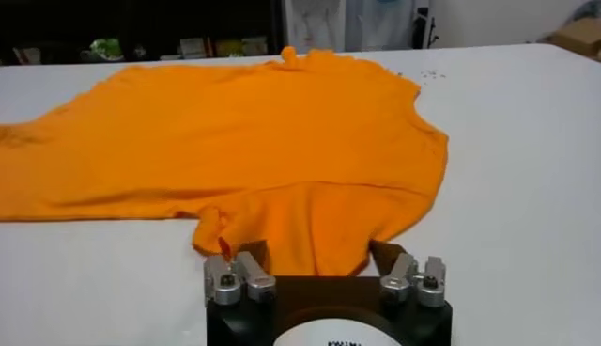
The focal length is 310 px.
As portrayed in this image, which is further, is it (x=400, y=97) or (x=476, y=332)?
(x=400, y=97)

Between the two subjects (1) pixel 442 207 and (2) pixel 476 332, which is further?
(1) pixel 442 207

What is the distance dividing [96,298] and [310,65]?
47.9 cm

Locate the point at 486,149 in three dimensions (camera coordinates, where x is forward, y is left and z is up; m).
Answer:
(0.328, -0.196, 0.027)

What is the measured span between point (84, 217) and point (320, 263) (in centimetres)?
21.2

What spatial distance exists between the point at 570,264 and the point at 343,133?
0.237m

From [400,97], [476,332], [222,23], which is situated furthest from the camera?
[222,23]

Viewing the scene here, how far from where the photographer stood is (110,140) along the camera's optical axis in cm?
38.0

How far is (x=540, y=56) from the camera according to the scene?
56.0cm

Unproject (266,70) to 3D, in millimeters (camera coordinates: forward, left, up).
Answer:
(559, 69, 188)

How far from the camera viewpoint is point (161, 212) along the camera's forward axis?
0.887 ft

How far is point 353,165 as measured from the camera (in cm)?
31.1

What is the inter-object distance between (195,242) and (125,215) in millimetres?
83

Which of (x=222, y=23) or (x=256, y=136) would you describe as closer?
(x=256, y=136)

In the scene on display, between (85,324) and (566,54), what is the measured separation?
78.7cm

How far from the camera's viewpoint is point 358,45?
1816mm

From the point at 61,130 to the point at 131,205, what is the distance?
0.748ft

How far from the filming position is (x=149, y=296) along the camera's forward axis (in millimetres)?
205

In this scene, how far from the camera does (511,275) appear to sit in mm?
204

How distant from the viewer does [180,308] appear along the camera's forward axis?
7.74 inches

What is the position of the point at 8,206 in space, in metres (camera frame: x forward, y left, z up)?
(0.282, 0.273, -0.030)

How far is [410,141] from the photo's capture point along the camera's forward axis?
0.342 m

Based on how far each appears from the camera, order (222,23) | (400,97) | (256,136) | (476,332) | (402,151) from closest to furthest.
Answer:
1. (476,332)
2. (402,151)
3. (256,136)
4. (400,97)
5. (222,23)
